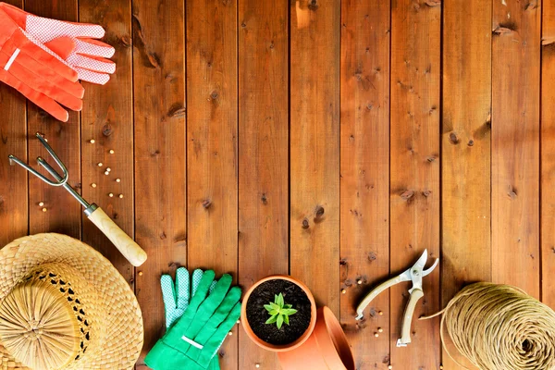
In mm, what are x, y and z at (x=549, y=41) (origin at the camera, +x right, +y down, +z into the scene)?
(695, -367, 1116)

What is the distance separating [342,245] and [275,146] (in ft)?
0.99

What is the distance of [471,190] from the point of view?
111 centimetres

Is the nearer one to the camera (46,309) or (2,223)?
(46,309)

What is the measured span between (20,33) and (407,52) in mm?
922

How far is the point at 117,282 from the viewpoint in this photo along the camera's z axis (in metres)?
1.00

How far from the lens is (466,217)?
1112 millimetres

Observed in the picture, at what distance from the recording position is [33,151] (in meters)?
1.07

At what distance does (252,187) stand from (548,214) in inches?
29.8

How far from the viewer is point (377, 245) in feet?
3.63

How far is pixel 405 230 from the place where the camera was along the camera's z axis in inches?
43.6

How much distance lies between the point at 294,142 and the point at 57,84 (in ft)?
1.90

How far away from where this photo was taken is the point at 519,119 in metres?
1.11

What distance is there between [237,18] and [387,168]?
1.74 feet

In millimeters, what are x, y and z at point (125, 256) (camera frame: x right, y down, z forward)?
(-350, 165, 1007)

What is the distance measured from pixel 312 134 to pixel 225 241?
346 mm

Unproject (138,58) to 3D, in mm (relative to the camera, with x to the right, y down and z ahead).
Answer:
(-344, -312, 1080)

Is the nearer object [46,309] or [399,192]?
[46,309]

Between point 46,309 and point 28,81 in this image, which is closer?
point 46,309

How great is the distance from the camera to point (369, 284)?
111 centimetres

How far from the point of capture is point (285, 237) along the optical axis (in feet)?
3.60
